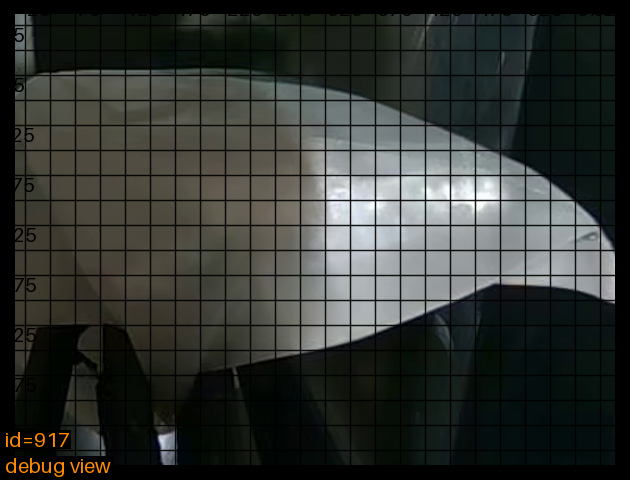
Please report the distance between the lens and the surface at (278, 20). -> roughly 0.138 meters
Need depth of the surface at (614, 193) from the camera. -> roughly 0.131 meters
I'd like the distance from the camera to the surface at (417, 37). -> roughly 0.141 meters
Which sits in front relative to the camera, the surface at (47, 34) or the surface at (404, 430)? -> the surface at (47, 34)
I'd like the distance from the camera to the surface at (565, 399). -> roughly 0.141 meters
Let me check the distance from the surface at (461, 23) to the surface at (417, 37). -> roughly 0.006 meters
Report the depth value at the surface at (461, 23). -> roughly 0.141 meters
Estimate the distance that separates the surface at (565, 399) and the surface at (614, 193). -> roughly 0.029 meters
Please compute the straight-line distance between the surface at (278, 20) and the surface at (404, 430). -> roughly 0.068 meters
